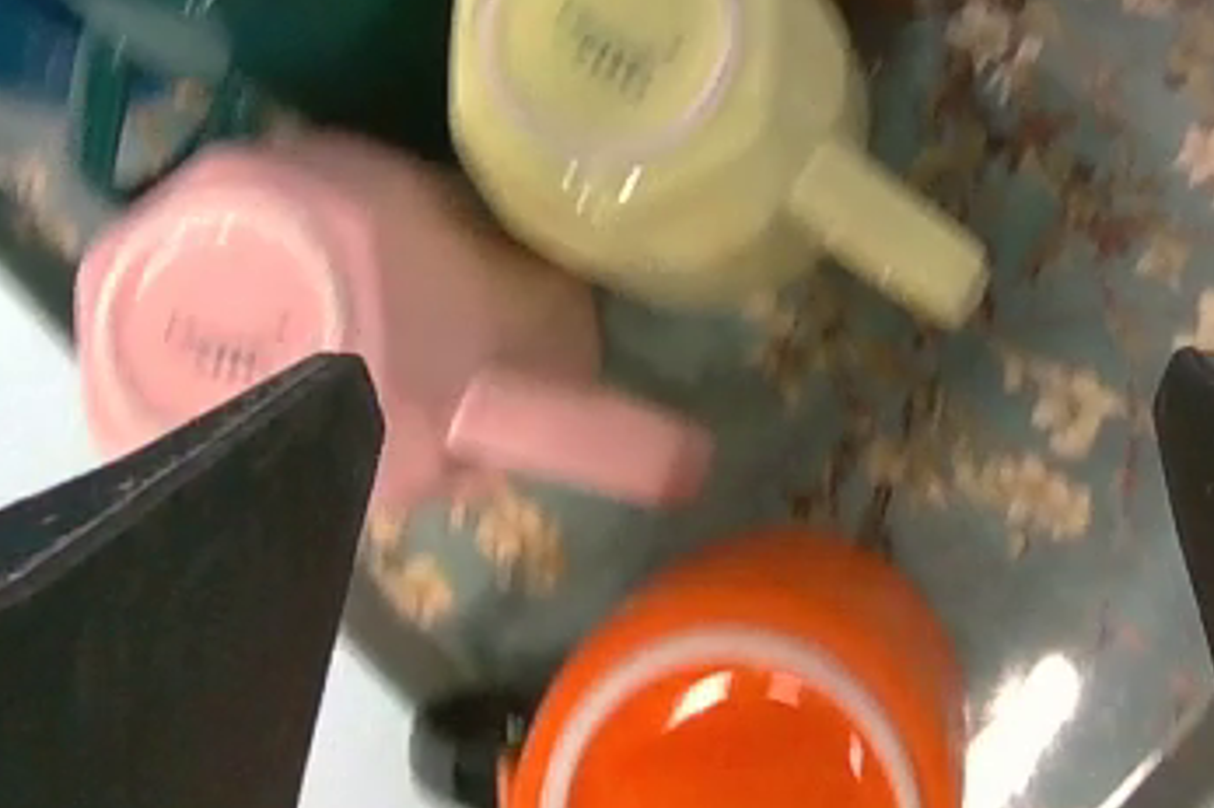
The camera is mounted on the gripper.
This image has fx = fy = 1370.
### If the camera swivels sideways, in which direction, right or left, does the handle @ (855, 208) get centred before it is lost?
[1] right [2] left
[1]

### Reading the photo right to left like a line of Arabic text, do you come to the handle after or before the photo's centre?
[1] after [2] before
[2]

